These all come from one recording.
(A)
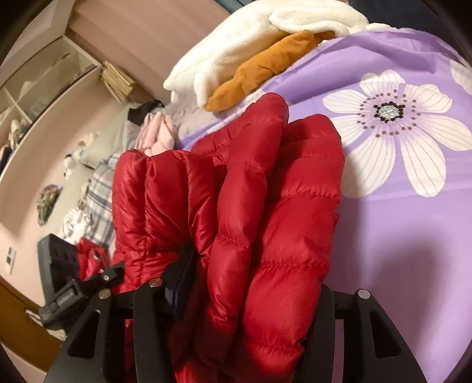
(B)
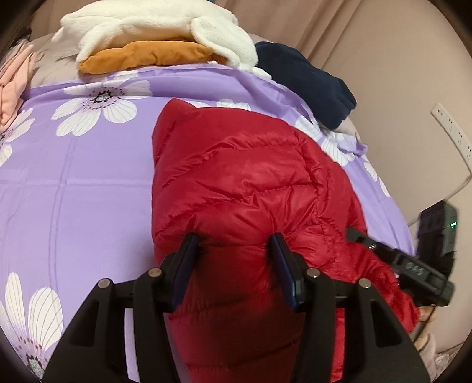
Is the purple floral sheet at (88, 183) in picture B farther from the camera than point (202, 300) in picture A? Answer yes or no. yes
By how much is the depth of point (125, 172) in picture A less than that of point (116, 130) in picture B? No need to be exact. 6 inches
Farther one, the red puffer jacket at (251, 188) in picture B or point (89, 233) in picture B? point (89, 233) in picture B
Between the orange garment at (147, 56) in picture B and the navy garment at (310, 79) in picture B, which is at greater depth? the navy garment
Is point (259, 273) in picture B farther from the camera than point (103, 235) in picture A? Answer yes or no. no
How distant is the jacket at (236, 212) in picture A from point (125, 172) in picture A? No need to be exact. approximately 3 inches
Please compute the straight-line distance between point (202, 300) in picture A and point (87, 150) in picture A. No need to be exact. approximately 60 inches
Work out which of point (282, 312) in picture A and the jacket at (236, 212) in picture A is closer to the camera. point (282, 312) in picture A
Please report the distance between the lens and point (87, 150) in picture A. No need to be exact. approximately 40 inches
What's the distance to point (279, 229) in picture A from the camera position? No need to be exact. approximately 3 inches
